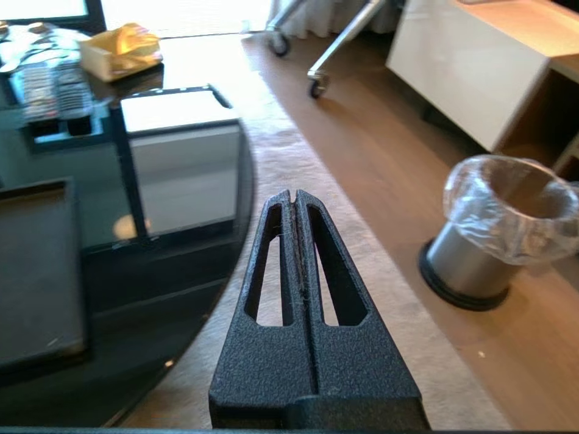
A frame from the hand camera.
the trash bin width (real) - 26.5 centimeters
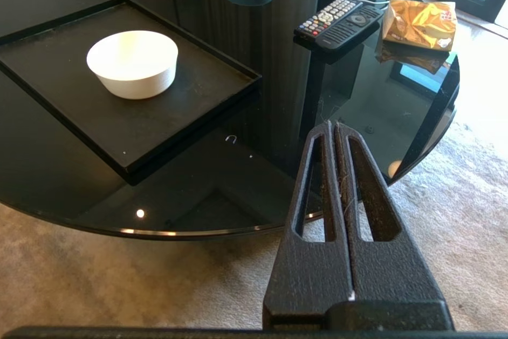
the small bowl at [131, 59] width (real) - 12.2 centimeters
